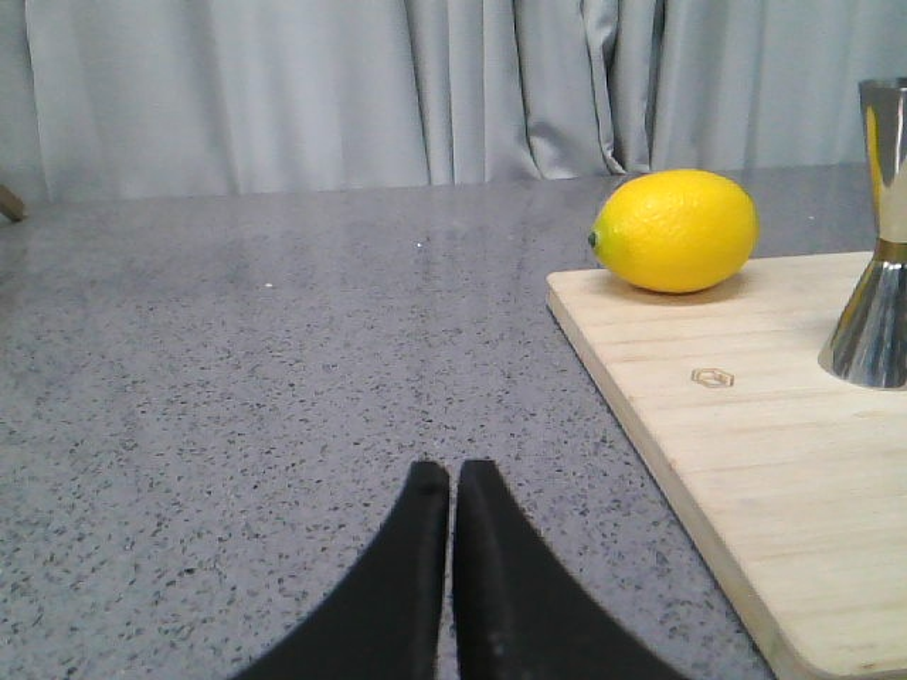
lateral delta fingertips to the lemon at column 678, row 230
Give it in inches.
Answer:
4.5in to the right
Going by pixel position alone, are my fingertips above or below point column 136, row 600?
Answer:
above
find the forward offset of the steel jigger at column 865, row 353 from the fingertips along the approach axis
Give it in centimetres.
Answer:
16.0cm
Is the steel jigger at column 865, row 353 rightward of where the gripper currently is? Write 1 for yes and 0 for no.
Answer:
1
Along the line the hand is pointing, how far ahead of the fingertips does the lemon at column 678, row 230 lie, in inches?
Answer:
9.4in
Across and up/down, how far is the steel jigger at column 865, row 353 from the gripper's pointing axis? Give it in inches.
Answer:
6.6in to the right, then 1.7in down
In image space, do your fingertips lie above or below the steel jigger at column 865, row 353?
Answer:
below
